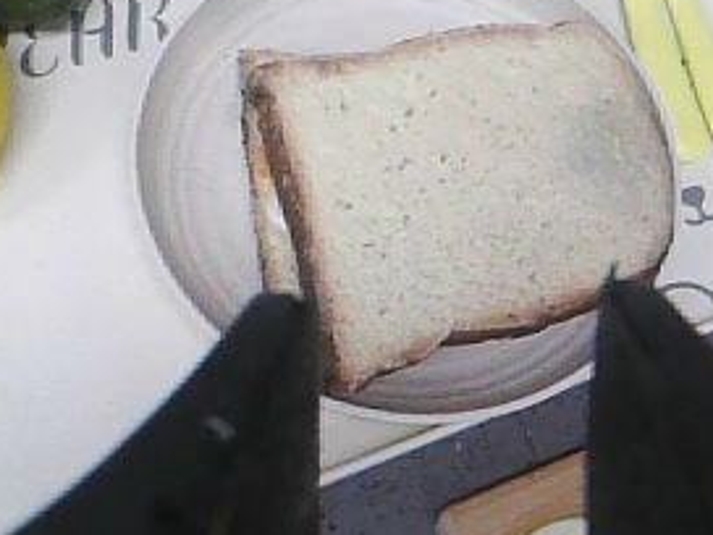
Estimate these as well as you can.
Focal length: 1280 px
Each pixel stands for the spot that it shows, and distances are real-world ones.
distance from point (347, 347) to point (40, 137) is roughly 146 mm
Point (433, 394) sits 439 mm from the camera.
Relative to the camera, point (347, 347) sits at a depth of 407 mm.
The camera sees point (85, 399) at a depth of 435 mm.
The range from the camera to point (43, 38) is 486 mm.
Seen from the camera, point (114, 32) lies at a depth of 491 mm.
